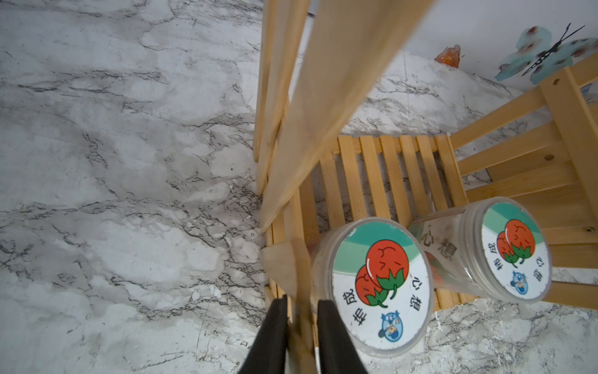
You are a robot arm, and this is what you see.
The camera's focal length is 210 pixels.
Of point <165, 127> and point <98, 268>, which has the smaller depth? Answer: Point <98, 268>
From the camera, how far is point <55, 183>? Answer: 19.5 cm
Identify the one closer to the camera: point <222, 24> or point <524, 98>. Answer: Point <524, 98>
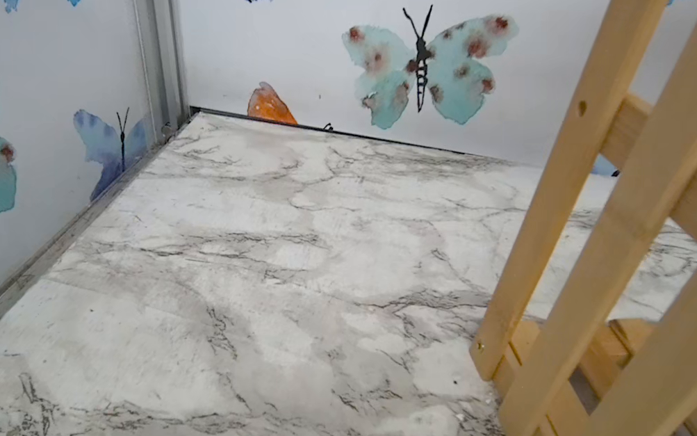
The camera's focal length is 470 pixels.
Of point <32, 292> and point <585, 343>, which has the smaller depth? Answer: Point <585, 343>
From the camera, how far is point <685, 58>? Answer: 14.7 cm
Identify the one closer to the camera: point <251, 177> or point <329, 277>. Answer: Point <329, 277>
